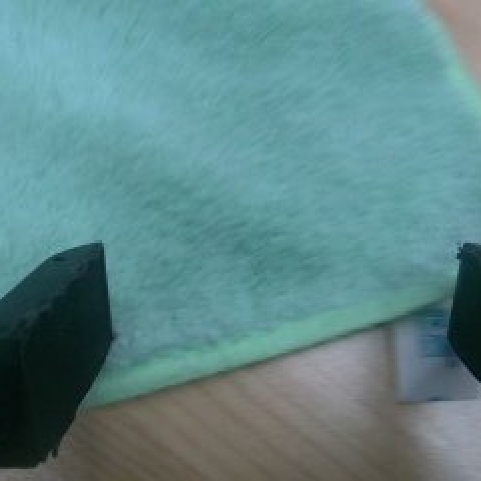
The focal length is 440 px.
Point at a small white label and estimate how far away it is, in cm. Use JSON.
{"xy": [429, 355], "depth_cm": 10.6}
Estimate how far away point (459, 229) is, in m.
0.102
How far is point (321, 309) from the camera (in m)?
0.096
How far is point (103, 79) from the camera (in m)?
0.117
